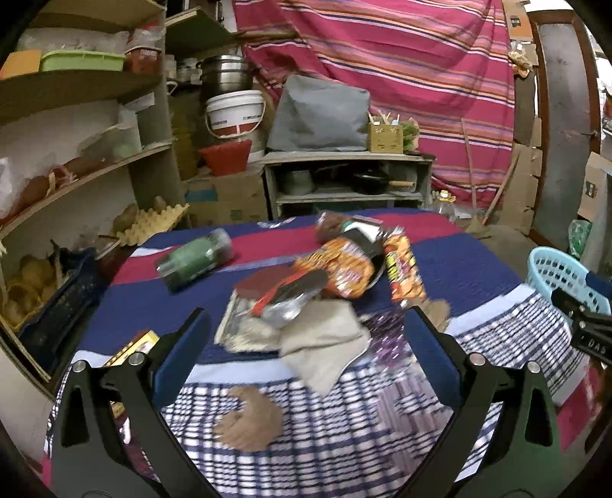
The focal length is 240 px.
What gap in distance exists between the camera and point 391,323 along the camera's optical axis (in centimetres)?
24.2

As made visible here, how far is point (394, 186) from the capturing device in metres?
1.06

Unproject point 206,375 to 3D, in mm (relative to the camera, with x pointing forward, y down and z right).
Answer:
(208, 139, -106)

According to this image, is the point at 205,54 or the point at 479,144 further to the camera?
the point at 479,144

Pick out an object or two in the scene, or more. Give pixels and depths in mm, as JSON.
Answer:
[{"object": "table", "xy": [478, 268], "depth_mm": 306}, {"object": "crumpled brown paper", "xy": [253, 421], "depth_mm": 135}, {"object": "foil packet", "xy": [275, 303], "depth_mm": 189}, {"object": "green bottle", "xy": [195, 257], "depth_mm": 338}, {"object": "beige paper", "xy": [325, 345], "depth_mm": 210}]

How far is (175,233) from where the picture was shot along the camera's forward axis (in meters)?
0.47

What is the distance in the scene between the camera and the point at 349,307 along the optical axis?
229mm

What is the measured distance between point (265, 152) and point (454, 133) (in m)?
1.21

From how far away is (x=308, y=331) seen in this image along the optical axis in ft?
0.69

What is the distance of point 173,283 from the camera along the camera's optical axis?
31.5 centimetres

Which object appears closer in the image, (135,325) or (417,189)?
(135,325)

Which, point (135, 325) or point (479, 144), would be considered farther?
point (479, 144)

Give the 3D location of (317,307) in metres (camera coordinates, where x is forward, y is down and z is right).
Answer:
(0.223, 0.061, 0.011)

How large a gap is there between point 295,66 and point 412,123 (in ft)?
2.27

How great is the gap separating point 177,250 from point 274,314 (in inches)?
9.20

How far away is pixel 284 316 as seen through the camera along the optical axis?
0.19 metres

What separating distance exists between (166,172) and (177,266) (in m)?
0.69

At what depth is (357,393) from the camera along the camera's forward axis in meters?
0.19
